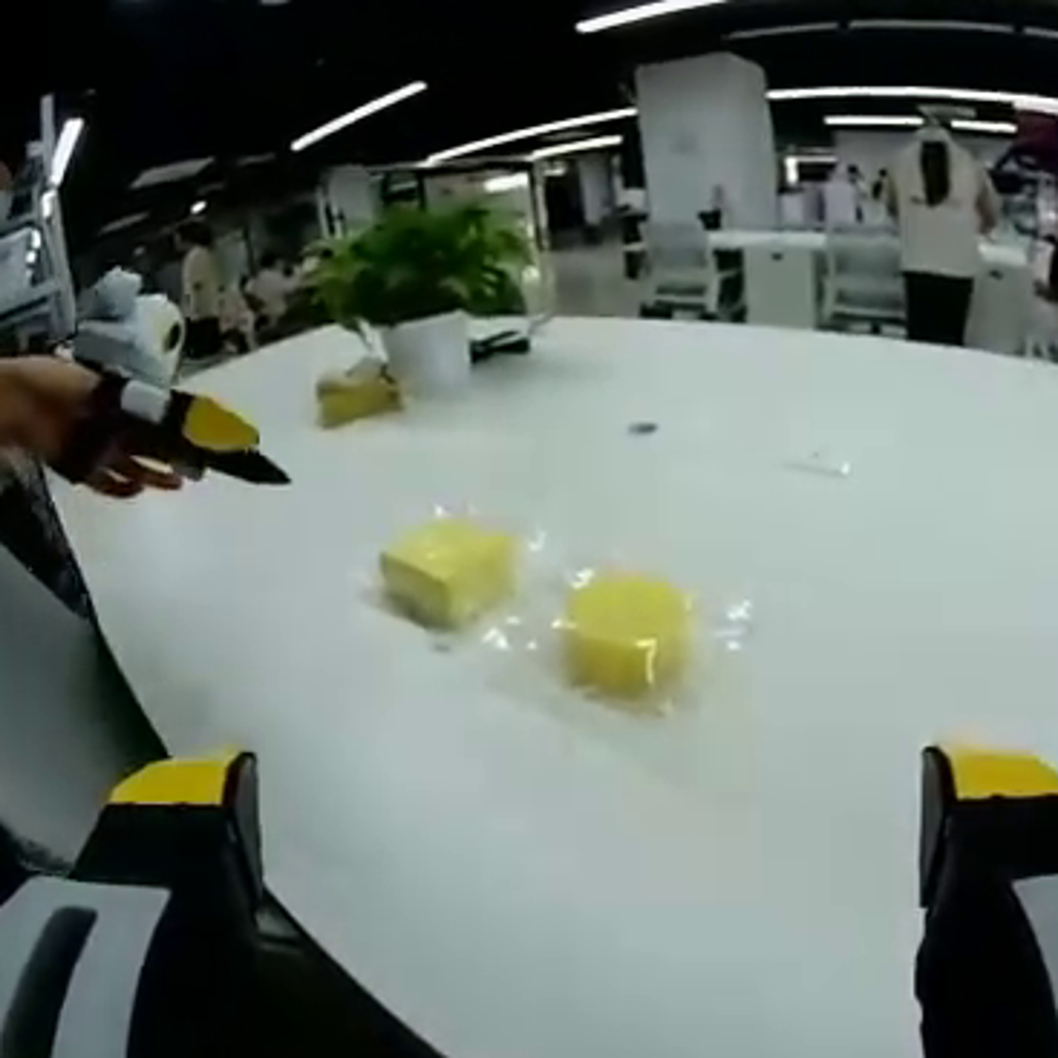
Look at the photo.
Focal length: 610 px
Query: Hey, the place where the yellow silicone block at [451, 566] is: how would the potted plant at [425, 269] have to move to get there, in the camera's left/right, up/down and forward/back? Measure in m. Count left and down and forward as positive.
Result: [-0.152, 0.394, -0.446]
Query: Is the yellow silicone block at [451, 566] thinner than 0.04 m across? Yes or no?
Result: No.
